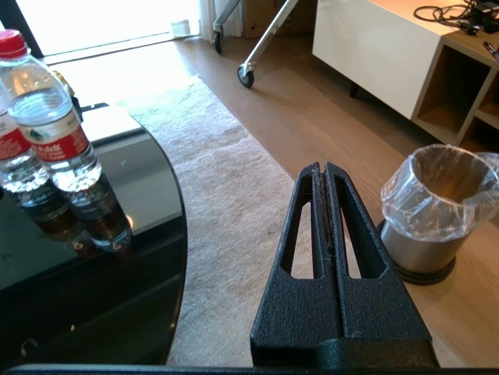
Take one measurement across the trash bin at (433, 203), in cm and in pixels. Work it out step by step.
Real span: about 21.3 cm
Opposite edges: (395, 172), (471, 233)
Span in pixels = sqrt((471 - 395)^2 + (233 - 172)^2) = 97 px
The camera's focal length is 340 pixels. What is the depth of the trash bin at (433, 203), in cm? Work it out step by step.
Distance = focal length * real span / span in pixels = 340 * 21.3 / 97 = 74.7 cm
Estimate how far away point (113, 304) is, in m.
0.370
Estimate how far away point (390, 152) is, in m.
1.292
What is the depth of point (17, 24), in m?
1.430
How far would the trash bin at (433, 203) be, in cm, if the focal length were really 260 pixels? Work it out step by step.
Distance = focal length * real span / span in pixels = 260 * 21.3 / 97 = 57.1 cm
